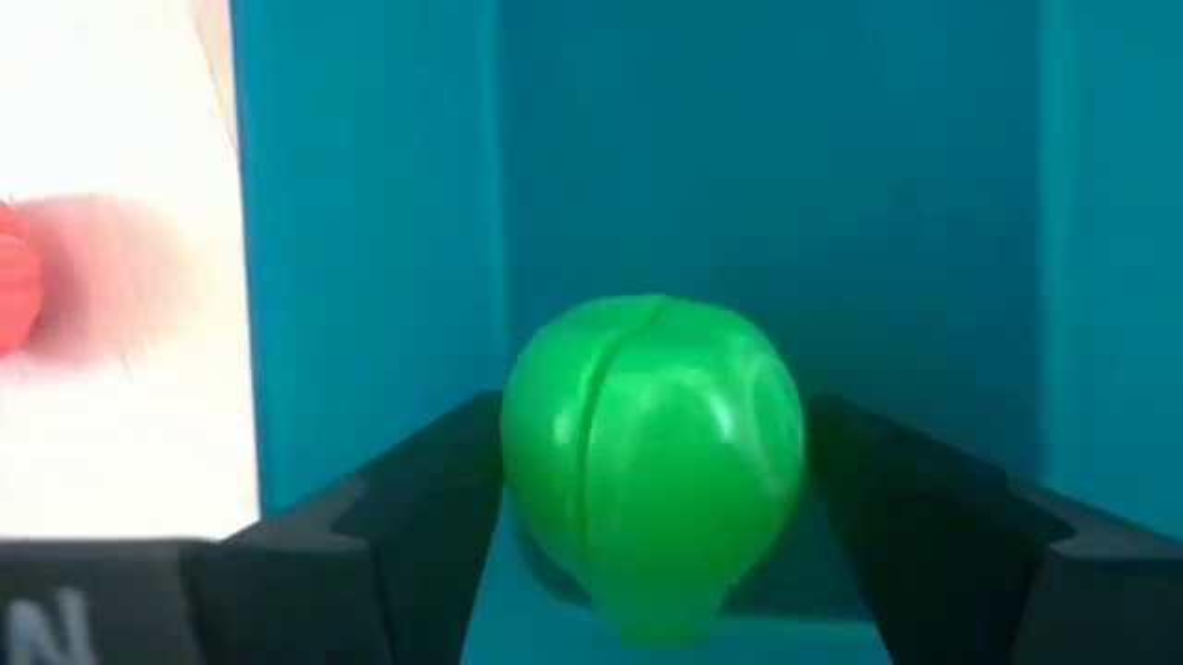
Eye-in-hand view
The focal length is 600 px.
| the round green toy fruit aperture needed | 4.8cm |
| the round green toy fruit depth | 8.4cm |
